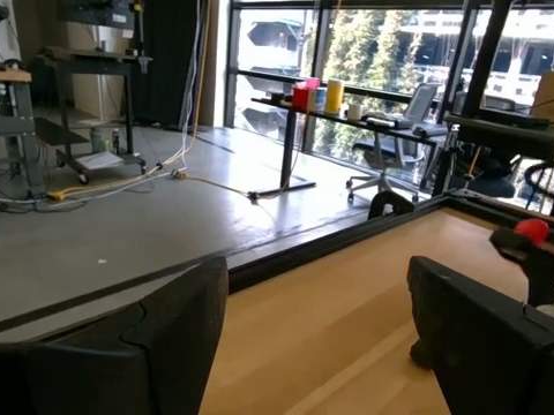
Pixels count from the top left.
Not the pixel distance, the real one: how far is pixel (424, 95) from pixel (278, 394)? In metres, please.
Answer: ~2.61m.
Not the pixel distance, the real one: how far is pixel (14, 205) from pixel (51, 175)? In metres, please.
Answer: ~0.56m.
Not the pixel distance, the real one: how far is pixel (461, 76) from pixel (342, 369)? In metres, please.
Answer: ~3.19m.
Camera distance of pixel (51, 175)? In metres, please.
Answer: ~2.93m.
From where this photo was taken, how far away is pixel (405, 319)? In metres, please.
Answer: ~0.40m.
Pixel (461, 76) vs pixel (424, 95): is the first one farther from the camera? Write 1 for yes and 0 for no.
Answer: 1
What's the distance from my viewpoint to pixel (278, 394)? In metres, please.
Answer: ~0.30m.
